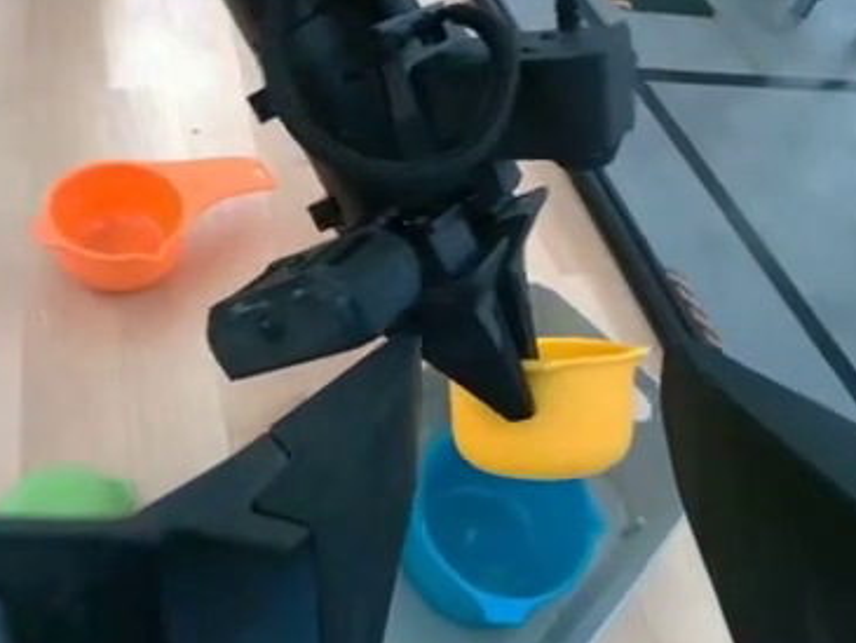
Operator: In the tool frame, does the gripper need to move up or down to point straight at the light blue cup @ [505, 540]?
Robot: down
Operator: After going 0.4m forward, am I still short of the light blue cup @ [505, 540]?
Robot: no
